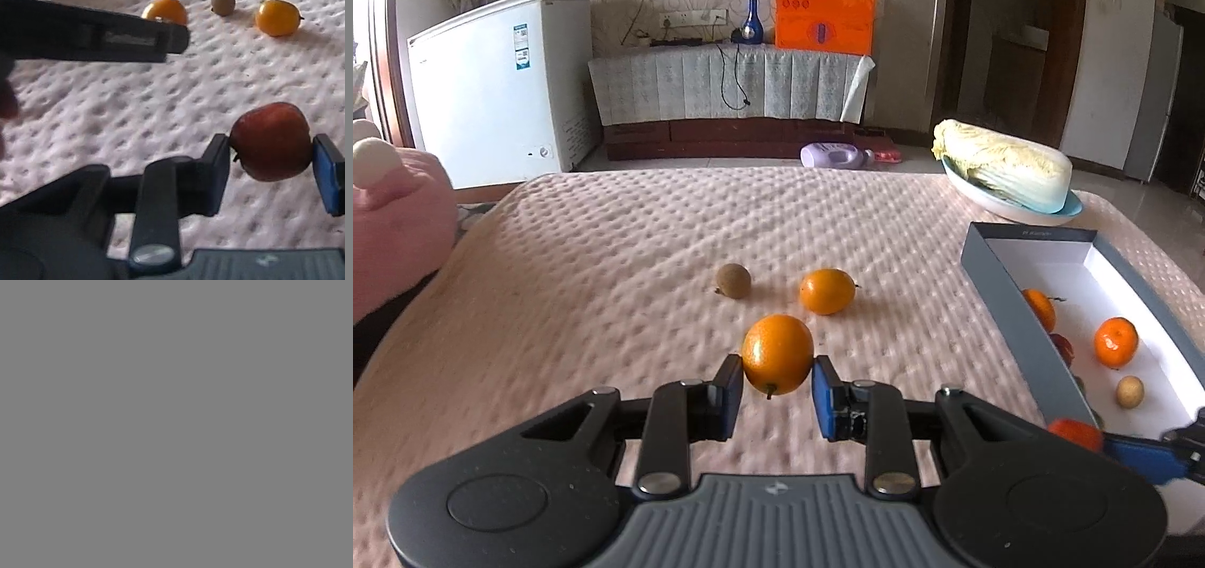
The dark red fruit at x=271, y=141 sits 13.1cm from the camera.
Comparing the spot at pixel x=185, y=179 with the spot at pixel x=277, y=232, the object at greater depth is the spot at pixel x=277, y=232.
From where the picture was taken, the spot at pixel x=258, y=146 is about 13.2cm away.
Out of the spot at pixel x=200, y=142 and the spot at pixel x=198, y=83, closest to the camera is the spot at pixel x=200, y=142.
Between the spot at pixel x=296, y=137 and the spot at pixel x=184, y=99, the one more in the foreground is the spot at pixel x=296, y=137.
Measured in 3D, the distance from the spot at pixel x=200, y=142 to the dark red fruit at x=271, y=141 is 13.2cm.
